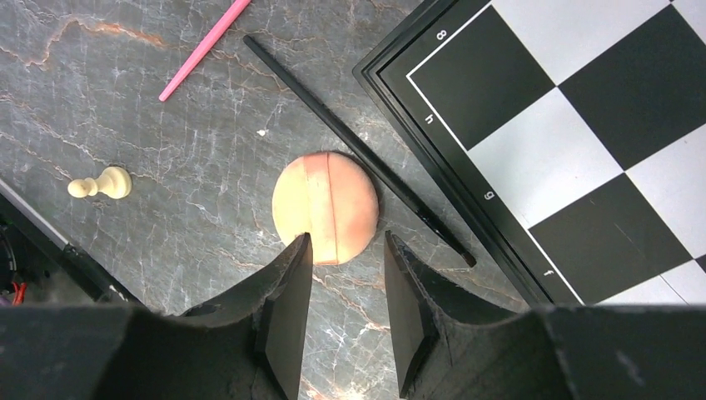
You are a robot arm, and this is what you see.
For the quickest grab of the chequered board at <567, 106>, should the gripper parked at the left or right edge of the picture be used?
right

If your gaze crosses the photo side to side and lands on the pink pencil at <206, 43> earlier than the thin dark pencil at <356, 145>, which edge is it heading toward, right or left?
right

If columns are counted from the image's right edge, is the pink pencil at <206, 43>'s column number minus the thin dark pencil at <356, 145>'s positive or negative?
positive

